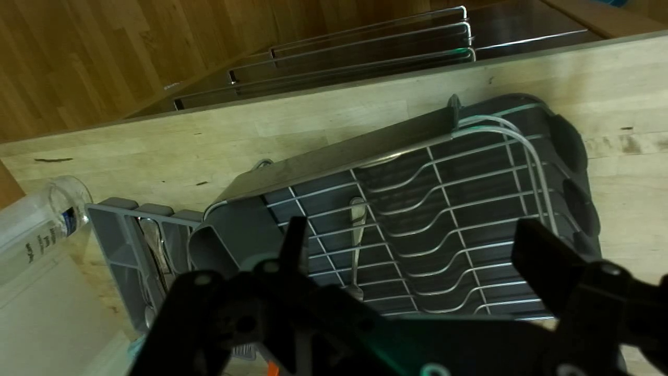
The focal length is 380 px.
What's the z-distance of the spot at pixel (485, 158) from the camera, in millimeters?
around 384 millimeters
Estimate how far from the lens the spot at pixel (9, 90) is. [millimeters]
around 1838 millimeters
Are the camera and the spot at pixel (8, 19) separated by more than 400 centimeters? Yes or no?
no
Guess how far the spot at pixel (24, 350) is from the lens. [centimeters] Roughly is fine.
around 70 centimeters
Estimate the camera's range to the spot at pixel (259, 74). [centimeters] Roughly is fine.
around 94 centimeters
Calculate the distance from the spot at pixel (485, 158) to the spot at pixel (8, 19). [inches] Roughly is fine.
around 82 inches
